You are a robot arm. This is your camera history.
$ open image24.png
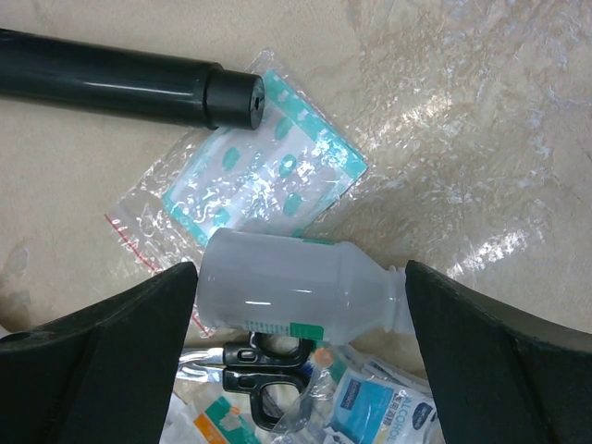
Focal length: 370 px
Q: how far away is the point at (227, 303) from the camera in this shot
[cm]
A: roughly 14.5 cm
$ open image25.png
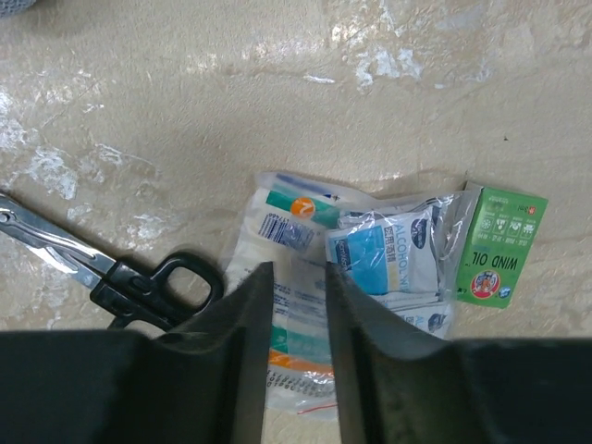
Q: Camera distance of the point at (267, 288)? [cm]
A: roughly 11.9 cm
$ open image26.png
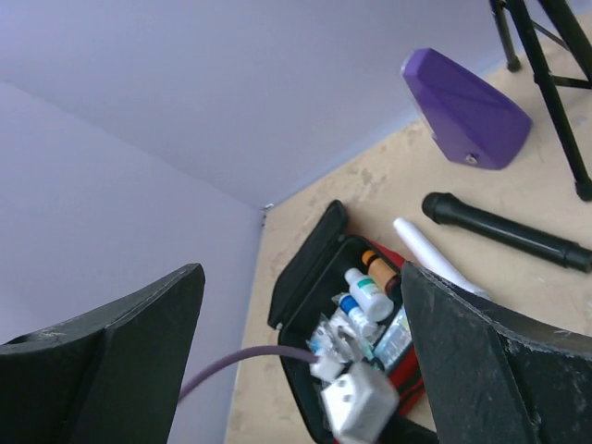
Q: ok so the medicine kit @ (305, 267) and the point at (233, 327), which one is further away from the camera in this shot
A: the point at (233, 327)
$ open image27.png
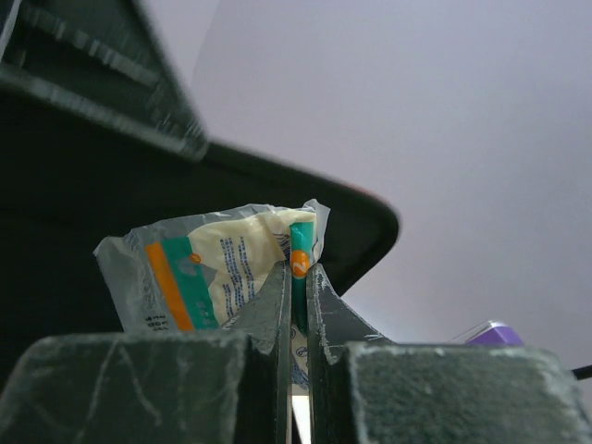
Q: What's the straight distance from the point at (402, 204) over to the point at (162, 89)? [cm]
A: roughly 53.1 cm
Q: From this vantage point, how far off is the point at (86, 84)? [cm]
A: roughly 14.1 cm
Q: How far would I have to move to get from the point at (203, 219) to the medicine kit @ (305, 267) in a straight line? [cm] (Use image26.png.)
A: roughly 46.9 cm
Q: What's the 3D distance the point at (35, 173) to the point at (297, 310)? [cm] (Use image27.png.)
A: roughly 14.3 cm
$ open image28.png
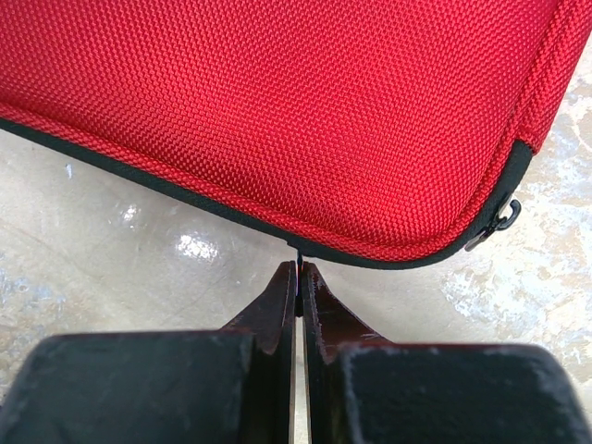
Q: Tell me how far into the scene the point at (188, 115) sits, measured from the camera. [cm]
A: roughly 12.8 cm
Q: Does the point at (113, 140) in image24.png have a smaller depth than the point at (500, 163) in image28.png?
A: no
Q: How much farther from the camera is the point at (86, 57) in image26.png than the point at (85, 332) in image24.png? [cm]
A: 67.5 cm
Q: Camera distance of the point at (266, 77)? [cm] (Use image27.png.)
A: roughly 70.6 cm
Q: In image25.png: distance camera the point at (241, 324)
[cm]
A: roughly 8.3 cm
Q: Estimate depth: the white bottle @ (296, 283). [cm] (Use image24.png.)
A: roughly 14.2 cm
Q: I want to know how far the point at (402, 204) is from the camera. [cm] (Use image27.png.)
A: roughly 63.2 cm
